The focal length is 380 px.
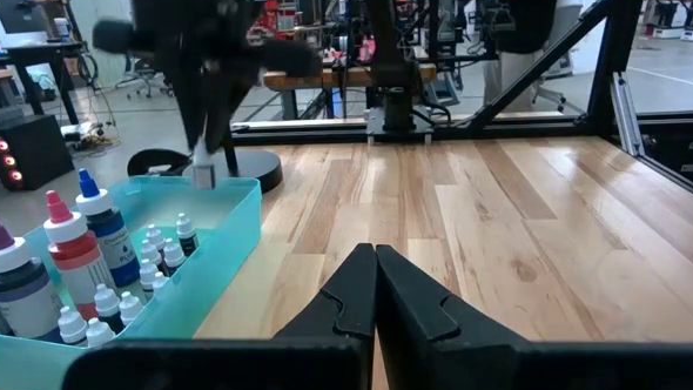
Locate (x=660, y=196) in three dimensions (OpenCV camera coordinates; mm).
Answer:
(405, 2, 486)

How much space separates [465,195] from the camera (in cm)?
51.8

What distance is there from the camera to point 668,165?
71.3 centimetres

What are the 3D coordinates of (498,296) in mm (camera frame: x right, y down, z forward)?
(134, 89, 333)

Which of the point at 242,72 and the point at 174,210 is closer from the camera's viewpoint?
the point at 242,72

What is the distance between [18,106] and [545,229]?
4089mm

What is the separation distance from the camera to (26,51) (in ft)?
10.049

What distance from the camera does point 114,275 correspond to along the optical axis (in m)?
0.370

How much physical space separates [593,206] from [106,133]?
13.524ft

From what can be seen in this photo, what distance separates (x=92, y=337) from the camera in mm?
272

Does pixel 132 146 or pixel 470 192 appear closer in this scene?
pixel 470 192

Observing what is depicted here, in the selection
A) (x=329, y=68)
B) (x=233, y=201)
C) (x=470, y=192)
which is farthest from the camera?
(x=329, y=68)

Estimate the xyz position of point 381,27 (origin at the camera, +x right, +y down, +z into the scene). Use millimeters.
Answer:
(56, -271, 616)

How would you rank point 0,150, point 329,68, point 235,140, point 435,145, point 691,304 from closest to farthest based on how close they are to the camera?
point 691,304 < point 435,145 < point 235,140 < point 329,68 < point 0,150

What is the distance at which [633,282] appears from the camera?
34.0cm

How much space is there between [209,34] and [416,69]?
447 millimetres

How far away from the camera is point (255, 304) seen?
0.345 metres

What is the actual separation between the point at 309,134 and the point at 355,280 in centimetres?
71.2

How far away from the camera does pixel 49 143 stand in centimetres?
291.6

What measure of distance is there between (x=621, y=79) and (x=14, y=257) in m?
0.859

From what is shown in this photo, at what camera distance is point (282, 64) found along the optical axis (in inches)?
12.17

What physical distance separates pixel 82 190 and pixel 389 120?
0.520m

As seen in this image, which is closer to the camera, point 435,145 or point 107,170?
point 435,145
